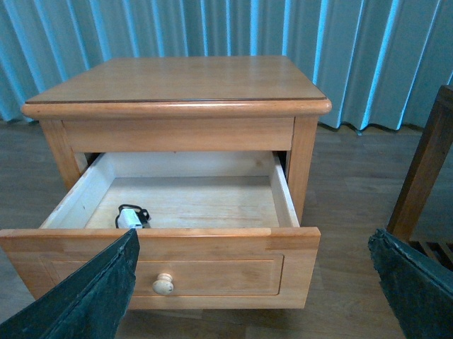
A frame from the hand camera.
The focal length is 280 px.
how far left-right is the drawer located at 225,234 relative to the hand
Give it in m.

Left 0.011 m.

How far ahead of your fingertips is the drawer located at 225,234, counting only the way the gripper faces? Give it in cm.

Roughly 16.2 cm.

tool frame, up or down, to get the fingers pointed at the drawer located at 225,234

Down.

